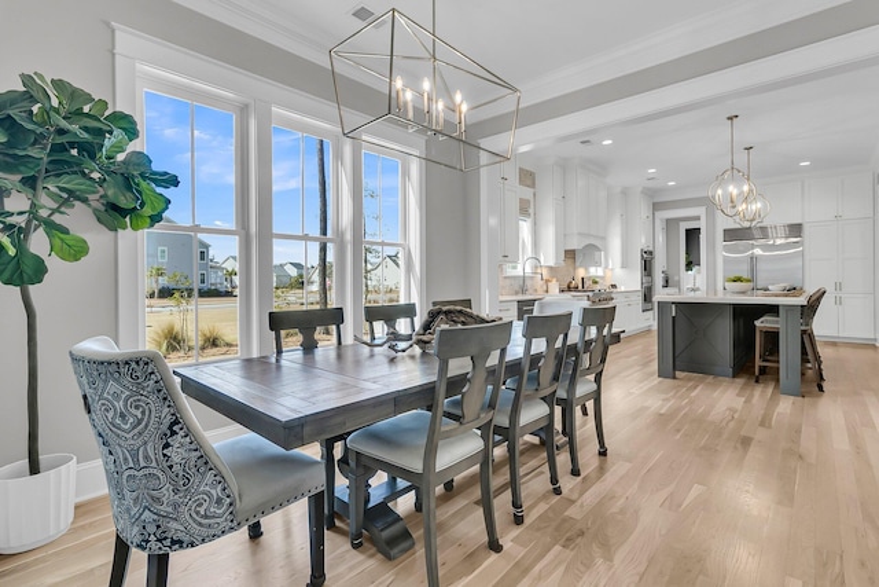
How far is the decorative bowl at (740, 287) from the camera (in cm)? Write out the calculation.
Opposite edges: (724, 287), (752, 287)
Physical size ~ 32.8 cm
Size in the image = 752 - 724 = 28 px
Focal length ~ 430 px
Distance from the camera = focal length * physical size / size in the image = 430 * 32.8 / 28 = 503.7 cm
